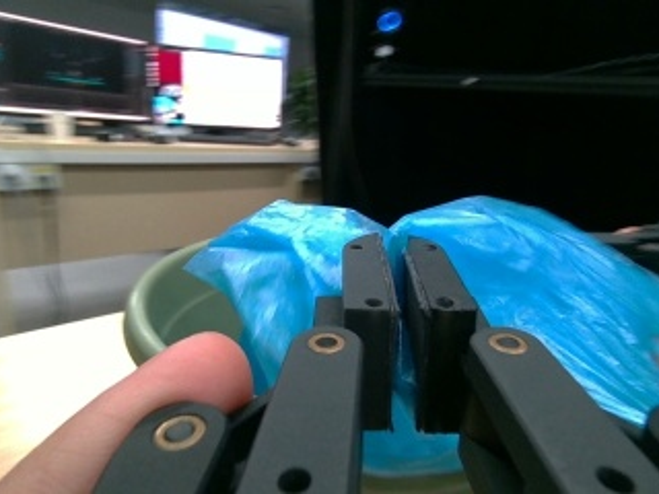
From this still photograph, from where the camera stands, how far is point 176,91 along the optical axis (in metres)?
2.09

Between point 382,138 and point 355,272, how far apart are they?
5.396 feet

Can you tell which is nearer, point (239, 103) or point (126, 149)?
point (126, 149)

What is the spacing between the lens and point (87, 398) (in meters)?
0.43

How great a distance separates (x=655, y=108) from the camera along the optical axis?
1019 mm

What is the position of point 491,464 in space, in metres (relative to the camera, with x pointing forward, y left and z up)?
(0.069, -0.026, -0.034)

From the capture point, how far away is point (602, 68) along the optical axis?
1090 mm

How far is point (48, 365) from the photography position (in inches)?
18.58

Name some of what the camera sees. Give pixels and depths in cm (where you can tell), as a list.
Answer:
- bin [161, 309]: 22.8 cm
- bag [540, 278]

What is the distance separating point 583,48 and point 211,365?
1.36 m

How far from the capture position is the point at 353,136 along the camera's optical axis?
175.1 centimetres

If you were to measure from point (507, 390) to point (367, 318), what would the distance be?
27 millimetres

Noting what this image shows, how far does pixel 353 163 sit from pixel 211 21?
3.65m

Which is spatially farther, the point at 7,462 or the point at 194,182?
the point at 194,182

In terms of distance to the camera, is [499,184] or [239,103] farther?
[239,103]

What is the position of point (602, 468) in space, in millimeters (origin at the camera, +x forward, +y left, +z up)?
(48, -30, -25)

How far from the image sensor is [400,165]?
165.0cm

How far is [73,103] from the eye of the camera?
6.019ft
